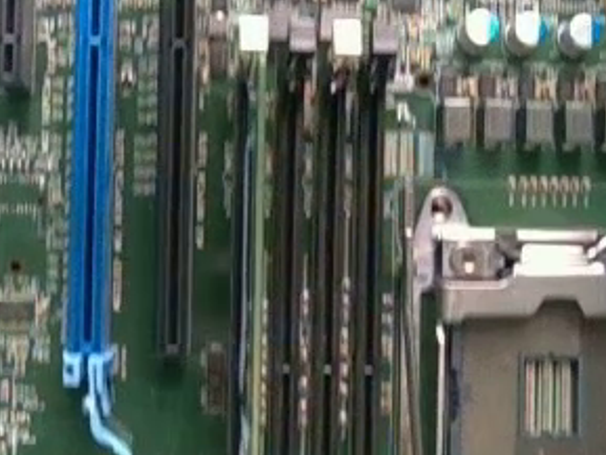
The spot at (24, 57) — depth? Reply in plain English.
8 inches, roughly.
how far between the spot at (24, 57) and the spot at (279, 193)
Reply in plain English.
Around 3 inches.
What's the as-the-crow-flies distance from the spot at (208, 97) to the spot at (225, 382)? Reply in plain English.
roughly 3 inches
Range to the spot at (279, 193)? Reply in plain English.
The spot at (279, 193) sits about 8 inches away.
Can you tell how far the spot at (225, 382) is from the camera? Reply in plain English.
It's roughly 8 inches from the lens.
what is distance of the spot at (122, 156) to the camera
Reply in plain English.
I'd say 8 inches.
